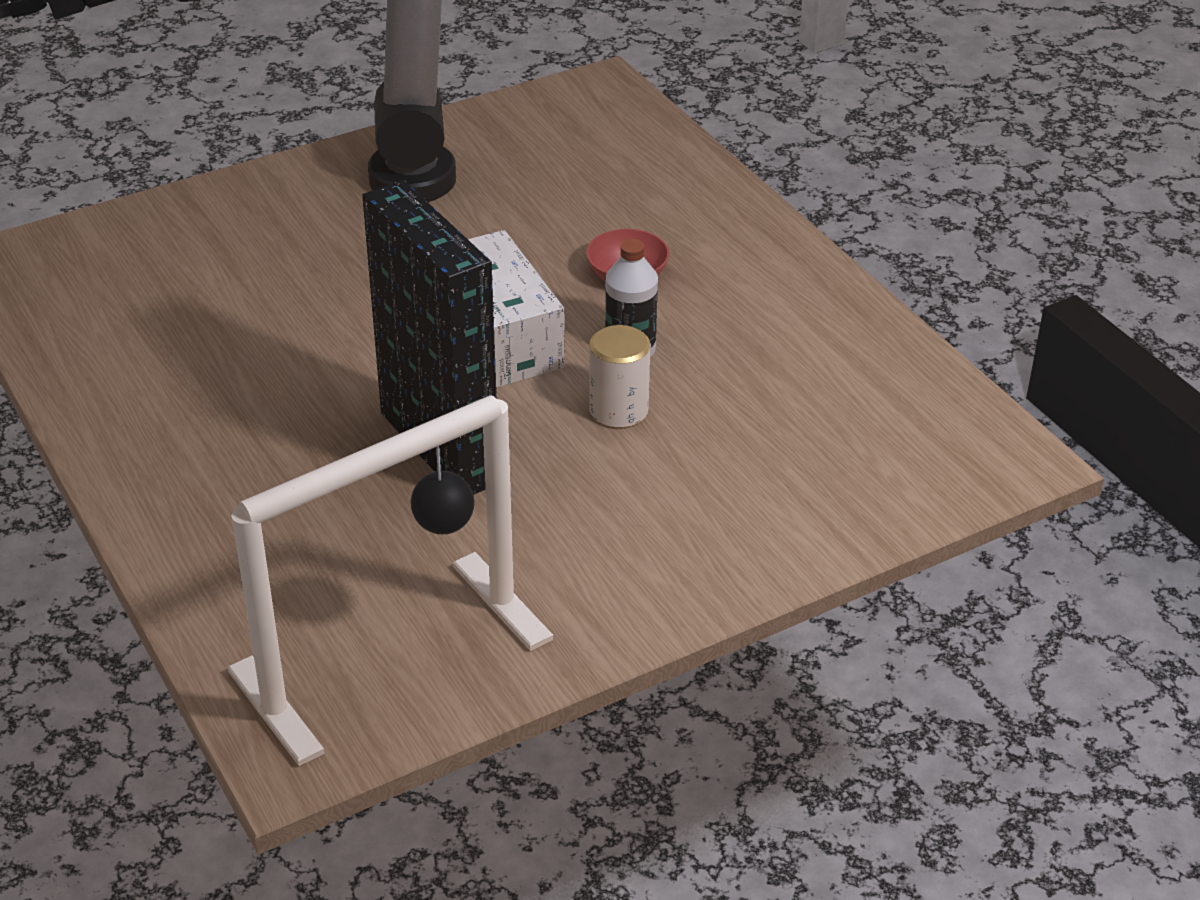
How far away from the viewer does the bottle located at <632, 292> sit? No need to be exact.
~2.5 meters.
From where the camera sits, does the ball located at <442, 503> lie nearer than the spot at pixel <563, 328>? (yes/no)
Yes.
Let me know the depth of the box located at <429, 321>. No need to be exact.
~2.2 meters.
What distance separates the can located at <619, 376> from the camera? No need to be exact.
~2.4 meters.
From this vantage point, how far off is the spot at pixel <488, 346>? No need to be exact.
~2.2 meters.
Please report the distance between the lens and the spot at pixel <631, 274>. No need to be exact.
~2.5 meters.
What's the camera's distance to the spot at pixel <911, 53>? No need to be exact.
~5.0 meters.
